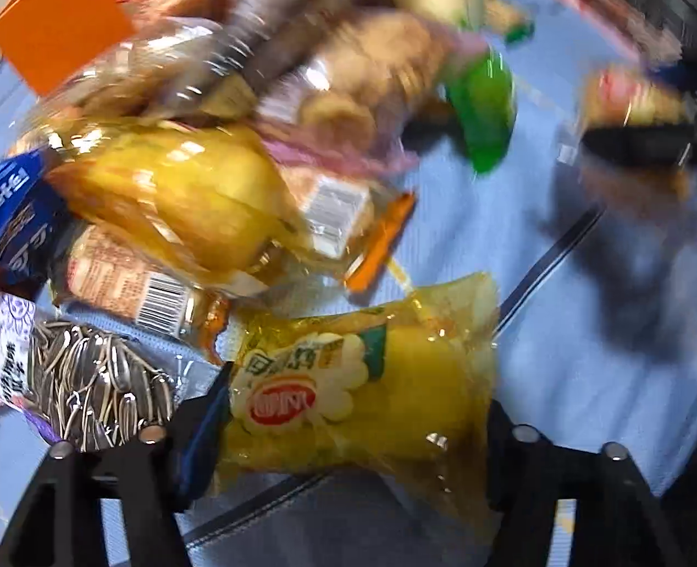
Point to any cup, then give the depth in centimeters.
The camera can't see the cup from here.
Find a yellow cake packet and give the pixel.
(369, 392)
